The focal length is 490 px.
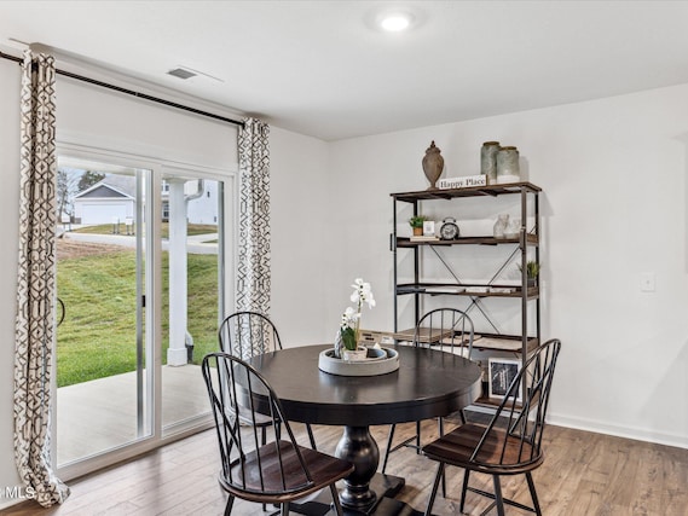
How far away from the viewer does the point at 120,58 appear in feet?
9.60

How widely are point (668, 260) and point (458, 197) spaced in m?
1.62

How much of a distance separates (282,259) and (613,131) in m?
2.88

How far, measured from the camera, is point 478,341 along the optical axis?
12.5 feet

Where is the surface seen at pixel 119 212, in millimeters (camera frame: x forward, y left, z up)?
(3325, 1503, 308)

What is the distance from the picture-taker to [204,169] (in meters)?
3.84

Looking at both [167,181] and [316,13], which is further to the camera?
[167,181]

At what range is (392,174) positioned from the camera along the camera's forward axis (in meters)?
4.66

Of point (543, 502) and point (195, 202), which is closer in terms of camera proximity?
point (543, 502)

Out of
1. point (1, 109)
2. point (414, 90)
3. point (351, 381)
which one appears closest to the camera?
point (351, 381)

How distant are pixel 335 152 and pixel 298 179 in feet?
1.93

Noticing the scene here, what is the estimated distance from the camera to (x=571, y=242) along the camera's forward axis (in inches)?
147

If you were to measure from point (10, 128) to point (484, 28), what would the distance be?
2.58 meters

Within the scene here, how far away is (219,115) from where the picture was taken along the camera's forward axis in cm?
388

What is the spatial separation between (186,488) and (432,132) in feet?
11.1

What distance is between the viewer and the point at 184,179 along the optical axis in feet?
12.3

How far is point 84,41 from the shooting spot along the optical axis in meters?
2.70

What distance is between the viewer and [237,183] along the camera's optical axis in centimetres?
409

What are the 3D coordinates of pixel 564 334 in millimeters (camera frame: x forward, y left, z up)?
(3763, -1710, -591)

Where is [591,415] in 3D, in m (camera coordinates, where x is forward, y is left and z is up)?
(3.65, -1.87, -1.18)

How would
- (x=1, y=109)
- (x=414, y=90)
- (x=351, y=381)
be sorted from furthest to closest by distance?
(x=414, y=90) → (x=1, y=109) → (x=351, y=381)

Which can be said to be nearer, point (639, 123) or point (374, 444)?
point (374, 444)

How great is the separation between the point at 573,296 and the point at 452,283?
984 millimetres
